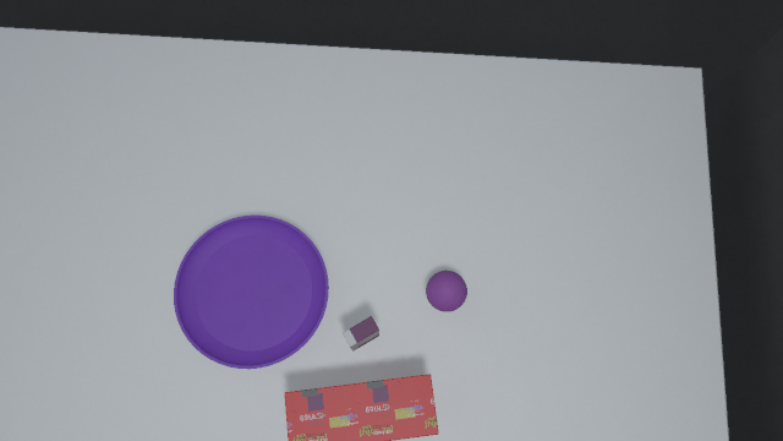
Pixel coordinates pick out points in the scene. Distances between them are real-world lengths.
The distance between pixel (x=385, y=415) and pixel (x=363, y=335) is 70 mm.
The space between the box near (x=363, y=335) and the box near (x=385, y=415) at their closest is 31 mm.
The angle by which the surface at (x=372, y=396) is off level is 0 degrees.
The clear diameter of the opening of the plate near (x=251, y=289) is 143 mm.
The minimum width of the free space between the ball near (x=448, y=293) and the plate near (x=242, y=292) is 94 mm.
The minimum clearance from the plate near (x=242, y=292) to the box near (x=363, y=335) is 27 mm.
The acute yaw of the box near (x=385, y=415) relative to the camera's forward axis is 79 degrees.
